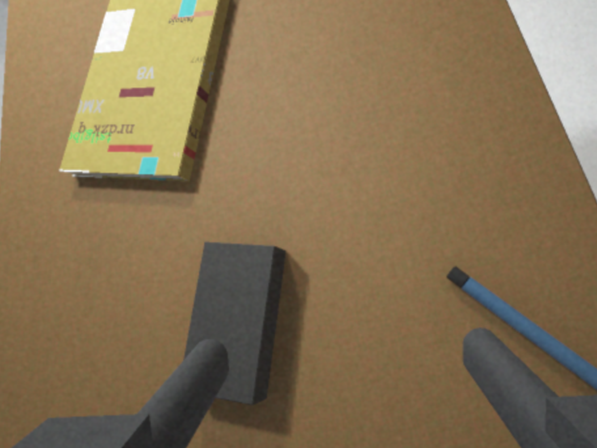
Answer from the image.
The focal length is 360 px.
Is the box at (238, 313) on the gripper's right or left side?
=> The answer is left.
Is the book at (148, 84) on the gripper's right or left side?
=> The answer is left.
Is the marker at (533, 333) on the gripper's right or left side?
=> The answer is right.
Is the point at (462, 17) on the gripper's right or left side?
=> The answer is right.
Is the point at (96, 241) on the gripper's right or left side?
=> The answer is left.
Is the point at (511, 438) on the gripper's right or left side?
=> The answer is right.
